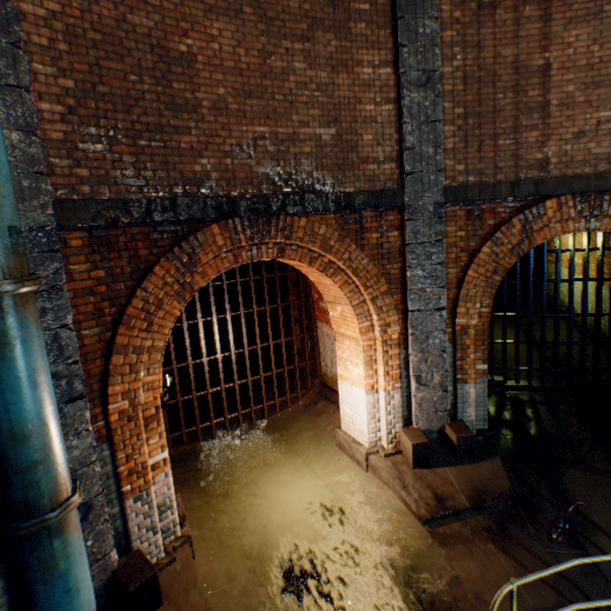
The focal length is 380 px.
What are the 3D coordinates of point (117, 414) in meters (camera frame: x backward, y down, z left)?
(-4.66, 1.25, 2.17)

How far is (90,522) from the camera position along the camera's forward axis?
14.8 feet

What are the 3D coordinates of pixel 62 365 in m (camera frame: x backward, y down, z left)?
(-4.11, 0.60, 2.48)

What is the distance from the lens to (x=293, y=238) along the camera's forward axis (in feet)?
18.5

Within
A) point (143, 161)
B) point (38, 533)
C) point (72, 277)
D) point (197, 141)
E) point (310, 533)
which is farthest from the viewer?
point (310, 533)

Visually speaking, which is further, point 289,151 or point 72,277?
point 289,151

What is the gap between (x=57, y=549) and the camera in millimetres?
3871

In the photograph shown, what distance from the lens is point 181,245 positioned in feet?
15.9

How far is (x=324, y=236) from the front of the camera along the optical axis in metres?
5.81

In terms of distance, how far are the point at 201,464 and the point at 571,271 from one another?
9312mm

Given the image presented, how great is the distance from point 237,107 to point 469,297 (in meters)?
4.80

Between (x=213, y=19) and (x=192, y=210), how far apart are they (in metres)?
2.52

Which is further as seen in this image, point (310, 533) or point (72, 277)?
point (310, 533)

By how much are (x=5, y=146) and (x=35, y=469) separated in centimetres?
286

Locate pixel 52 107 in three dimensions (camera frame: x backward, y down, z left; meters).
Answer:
(-3.92, -2.05, 2.59)

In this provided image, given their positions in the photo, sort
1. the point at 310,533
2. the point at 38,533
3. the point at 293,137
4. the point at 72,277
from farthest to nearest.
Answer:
the point at 310,533, the point at 293,137, the point at 72,277, the point at 38,533

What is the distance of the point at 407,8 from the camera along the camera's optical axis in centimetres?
532

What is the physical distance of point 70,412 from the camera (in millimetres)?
4218

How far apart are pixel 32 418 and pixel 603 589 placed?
257 inches

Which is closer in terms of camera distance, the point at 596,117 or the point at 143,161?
the point at 143,161

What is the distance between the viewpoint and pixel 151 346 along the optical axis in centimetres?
494

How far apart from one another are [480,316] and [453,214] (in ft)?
6.24

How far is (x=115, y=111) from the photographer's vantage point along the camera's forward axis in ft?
14.1
